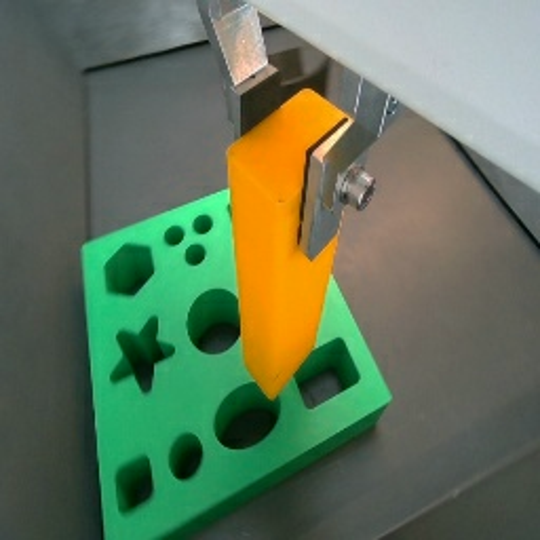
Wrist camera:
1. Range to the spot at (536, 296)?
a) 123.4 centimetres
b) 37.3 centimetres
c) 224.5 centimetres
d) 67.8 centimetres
b
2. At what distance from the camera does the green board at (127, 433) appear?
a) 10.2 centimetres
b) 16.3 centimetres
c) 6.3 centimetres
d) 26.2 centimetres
d
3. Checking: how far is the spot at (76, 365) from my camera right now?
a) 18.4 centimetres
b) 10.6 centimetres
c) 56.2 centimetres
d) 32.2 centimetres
d
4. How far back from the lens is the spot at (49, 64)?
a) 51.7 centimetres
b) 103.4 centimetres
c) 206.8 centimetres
a
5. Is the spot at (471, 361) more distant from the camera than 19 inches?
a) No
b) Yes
a
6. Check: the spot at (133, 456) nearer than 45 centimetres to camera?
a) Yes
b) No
a
